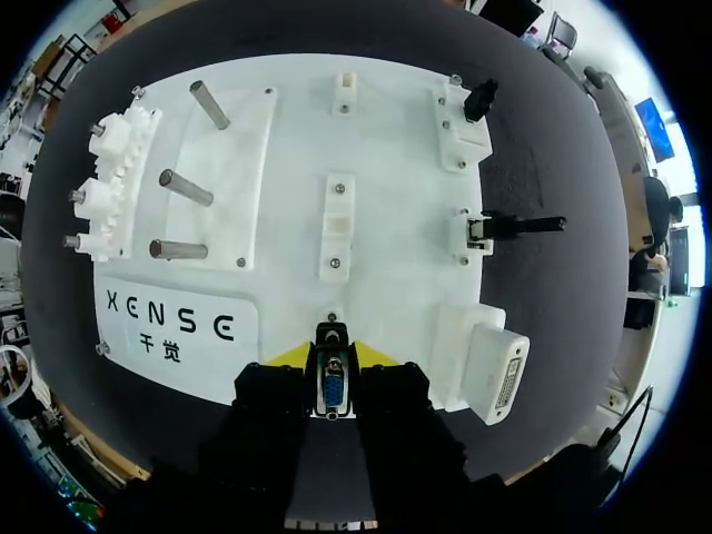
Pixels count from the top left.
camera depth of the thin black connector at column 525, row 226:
8 cm
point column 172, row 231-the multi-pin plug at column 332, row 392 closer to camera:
The multi-pin plug at column 332, row 392
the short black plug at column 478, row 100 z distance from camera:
9 cm
